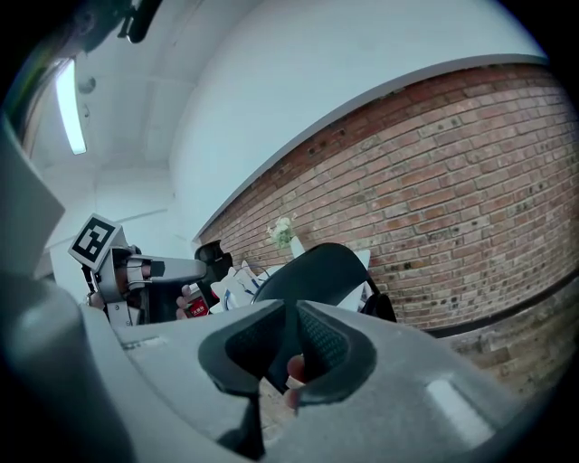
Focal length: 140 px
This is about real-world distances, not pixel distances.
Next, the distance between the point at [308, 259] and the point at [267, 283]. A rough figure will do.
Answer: 13 centimeters
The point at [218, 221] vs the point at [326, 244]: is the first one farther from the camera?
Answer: yep
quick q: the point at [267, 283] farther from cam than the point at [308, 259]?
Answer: nope
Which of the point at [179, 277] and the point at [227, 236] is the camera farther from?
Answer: the point at [227, 236]
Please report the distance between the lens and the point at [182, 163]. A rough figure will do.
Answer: 149 centimeters
